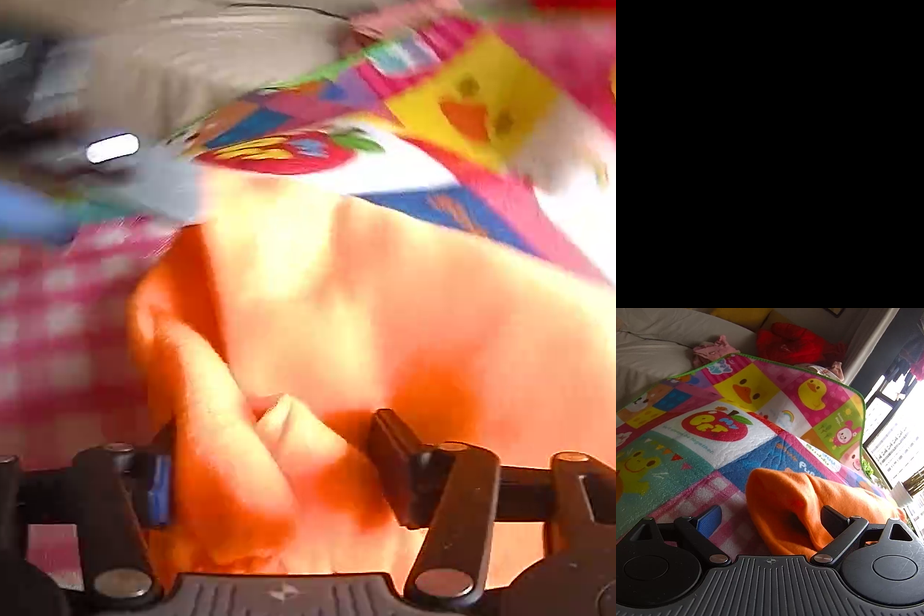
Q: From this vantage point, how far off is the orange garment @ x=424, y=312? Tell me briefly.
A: About 6.2 inches.
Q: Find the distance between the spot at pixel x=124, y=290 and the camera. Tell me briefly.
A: Estimated at 9.2 inches.
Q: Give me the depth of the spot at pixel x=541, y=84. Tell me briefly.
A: That's 23.2 inches.
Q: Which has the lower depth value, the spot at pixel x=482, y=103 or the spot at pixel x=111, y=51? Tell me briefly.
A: Going with the spot at pixel x=482, y=103.
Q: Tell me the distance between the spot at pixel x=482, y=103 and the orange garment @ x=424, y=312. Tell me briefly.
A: roughly 23.6 inches
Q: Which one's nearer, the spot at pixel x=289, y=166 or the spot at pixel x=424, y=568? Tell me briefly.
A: It looks like the spot at pixel x=424, y=568 is nearer.
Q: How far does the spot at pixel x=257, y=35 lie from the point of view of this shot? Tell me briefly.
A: Around 36.8 inches.
